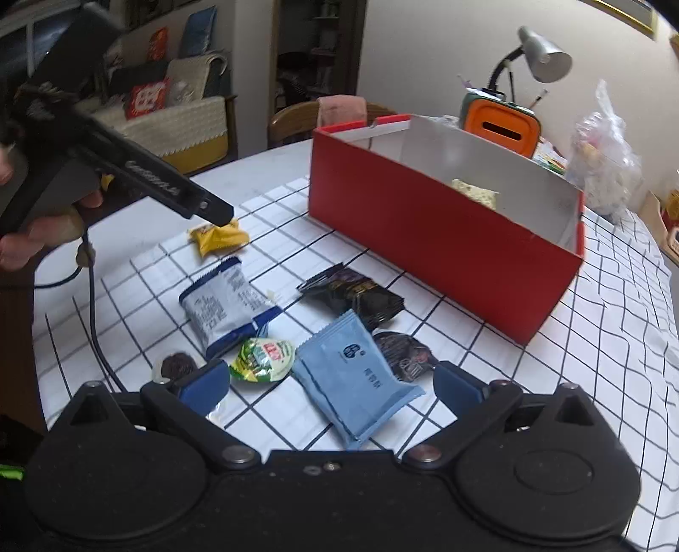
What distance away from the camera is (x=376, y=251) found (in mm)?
328

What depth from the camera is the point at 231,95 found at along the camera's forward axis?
5.560ft

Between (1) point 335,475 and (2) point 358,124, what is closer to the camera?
(1) point 335,475

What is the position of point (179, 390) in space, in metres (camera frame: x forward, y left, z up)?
(0.088, 0.049, -0.032)

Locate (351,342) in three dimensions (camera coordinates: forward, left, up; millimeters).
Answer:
(209, -12, -36)

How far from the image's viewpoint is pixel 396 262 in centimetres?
31.4

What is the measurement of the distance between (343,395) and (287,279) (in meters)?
0.135

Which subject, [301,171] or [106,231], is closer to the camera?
[106,231]

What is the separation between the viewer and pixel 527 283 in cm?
21.9

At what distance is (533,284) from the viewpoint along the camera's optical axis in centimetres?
21.6

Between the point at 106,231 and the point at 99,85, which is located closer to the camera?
the point at 106,231

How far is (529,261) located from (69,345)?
0.393 m

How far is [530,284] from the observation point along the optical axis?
0.218m

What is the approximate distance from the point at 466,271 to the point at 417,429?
140 mm

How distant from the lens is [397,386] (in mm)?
178

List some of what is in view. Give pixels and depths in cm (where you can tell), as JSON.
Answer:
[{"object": "blue-and-white packet", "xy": [223, 308], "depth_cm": 22.7}, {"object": "light blue packet", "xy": [354, 378], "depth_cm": 19.2}, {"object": "black packet", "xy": [354, 295], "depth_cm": 23.8}, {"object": "green-lidded jelly cup", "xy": [263, 359], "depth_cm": 20.9}, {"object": "red box", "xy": [446, 246], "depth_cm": 26.1}, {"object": "table", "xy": [615, 340]}]

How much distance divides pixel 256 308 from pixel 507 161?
37.0 centimetres

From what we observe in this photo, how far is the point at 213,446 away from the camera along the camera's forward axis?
2.25 inches
